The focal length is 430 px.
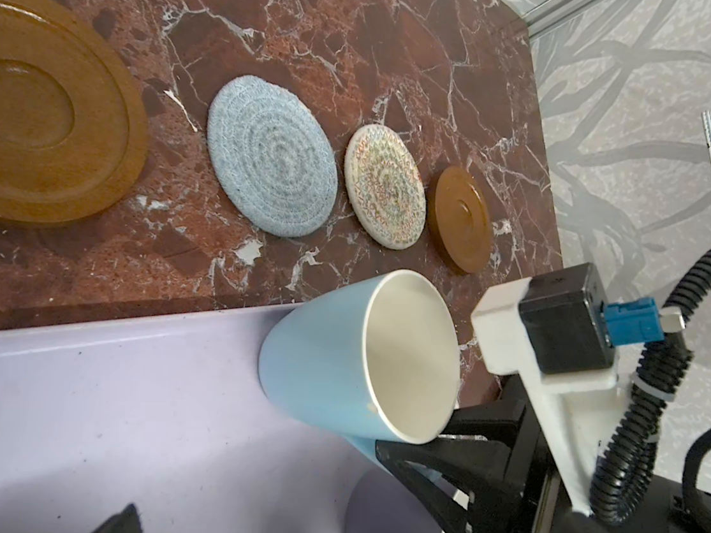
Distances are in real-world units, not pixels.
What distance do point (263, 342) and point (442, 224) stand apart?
9.24 inches

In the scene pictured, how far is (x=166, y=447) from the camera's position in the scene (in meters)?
0.23

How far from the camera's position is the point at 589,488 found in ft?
0.56

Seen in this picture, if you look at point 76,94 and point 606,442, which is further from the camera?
point 76,94

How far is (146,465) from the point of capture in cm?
21.8

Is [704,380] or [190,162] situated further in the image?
[704,380]

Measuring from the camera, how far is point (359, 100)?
39.5cm

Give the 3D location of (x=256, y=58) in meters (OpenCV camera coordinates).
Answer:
(-0.072, -0.141, 0.320)

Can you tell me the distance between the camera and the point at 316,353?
222 millimetres

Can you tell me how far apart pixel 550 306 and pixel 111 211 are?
0.22m

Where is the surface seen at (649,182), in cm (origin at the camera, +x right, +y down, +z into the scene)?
(44.8, -11.9, 67.2)

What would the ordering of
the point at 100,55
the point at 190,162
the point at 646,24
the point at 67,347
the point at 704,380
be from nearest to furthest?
the point at 67,347 → the point at 100,55 → the point at 190,162 → the point at 704,380 → the point at 646,24

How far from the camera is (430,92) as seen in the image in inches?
19.06

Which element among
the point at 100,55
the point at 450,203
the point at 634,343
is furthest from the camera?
the point at 450,203

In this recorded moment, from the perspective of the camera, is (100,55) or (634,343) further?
(100,55)

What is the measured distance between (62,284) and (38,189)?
0.141ft

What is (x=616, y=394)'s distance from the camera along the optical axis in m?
0.17

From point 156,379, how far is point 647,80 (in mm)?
779

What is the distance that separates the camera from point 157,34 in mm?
269

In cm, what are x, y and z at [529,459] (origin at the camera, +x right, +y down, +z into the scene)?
(8.0, 8.3, 19.4)

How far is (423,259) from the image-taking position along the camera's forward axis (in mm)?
425

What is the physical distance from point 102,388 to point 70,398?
1.4cm

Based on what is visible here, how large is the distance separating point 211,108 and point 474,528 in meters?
0.27
